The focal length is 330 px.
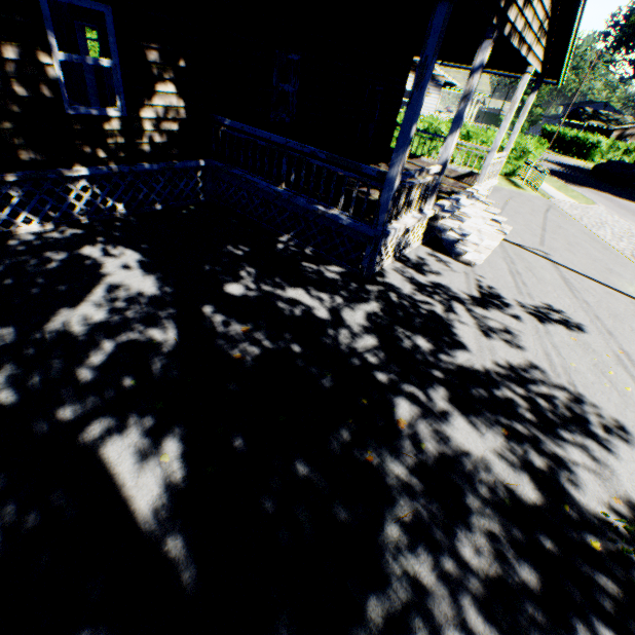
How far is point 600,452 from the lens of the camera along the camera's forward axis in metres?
4.23

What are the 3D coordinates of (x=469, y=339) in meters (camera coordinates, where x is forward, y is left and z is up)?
(5.76, -2.67, -0.38)

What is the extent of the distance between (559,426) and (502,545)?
214cm

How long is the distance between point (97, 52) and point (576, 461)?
29199 millimetres

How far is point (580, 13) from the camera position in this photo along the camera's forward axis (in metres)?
8.44

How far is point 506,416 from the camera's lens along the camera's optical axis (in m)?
4.45

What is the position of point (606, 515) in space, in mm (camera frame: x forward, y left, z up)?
(3524, -3107, -2118)

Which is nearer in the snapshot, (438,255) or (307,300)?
(307,300)

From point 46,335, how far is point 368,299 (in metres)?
4.90

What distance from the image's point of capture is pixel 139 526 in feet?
9.12

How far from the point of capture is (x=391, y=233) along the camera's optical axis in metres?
6.38

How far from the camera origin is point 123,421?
349 centimetres

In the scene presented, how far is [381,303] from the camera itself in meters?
6.22

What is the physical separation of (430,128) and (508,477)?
2243 cm

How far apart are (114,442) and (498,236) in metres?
11.0

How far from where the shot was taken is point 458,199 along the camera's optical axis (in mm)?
9372

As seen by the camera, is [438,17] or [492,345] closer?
[438,17]

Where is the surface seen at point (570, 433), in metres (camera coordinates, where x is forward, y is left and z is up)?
(4.41, -3.41, -1.55)

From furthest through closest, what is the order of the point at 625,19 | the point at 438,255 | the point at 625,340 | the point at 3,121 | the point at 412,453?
the point at 625,19 > the point at 438,255 > the point at 625,340 > the point at 3,121 > the point at 412,453

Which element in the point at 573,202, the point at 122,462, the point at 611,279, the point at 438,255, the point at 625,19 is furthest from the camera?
the point at 625,19

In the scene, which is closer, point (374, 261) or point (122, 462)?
point (122, 462)

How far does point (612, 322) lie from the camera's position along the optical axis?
7245mm

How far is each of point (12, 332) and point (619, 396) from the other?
8778mm
